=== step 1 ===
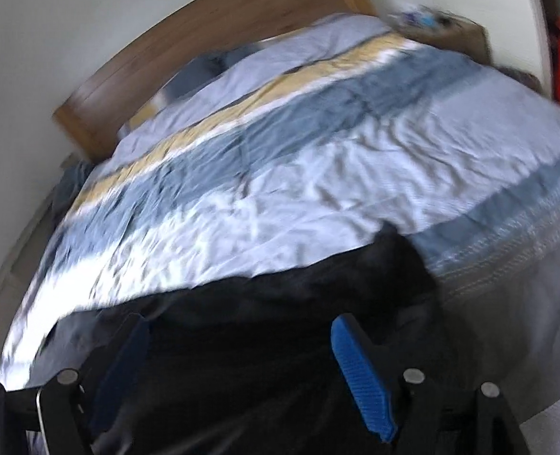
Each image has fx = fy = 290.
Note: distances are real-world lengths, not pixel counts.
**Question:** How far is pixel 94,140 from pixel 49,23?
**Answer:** about 83.7 cm

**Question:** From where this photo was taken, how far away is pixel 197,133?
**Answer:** about 100.6 cm

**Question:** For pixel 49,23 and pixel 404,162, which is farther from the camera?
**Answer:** pixel 49,23

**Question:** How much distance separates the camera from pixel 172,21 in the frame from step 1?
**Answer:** about 113.6 cm

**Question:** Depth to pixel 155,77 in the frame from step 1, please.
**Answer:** about 130.2 cm

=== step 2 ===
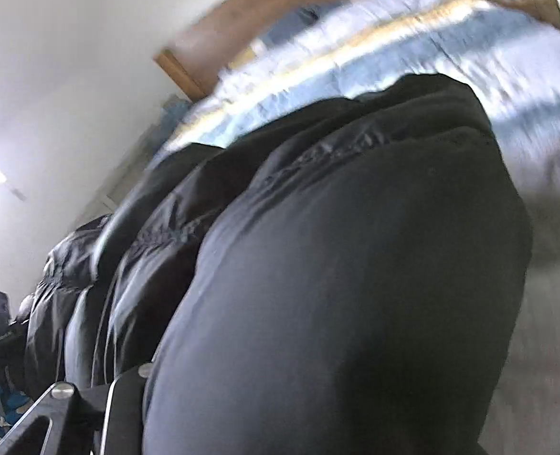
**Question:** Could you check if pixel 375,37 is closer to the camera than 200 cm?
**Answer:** yes

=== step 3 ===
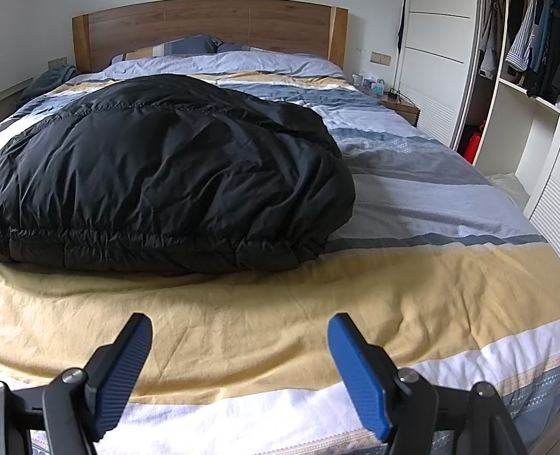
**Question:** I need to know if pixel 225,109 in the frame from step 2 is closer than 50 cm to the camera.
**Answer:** no

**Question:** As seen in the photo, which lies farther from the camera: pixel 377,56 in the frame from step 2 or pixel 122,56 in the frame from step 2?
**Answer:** pixel 122,56 in the frame from step 2

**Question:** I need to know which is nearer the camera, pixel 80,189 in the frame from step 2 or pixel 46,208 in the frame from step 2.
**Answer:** pixel 46,208 in the frame from step 2

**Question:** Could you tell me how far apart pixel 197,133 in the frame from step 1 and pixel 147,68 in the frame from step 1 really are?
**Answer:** about 68.0 cm

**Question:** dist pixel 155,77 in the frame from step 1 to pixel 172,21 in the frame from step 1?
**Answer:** about 32.2 cm

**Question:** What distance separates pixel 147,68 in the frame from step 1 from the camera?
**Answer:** about 126.4 cm

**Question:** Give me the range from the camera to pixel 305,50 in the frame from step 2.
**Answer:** about 115.4 cm

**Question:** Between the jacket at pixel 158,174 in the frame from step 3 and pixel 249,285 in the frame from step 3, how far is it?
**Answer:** about 15.1 cm

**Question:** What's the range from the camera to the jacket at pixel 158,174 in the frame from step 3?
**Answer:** about 26.1 cm

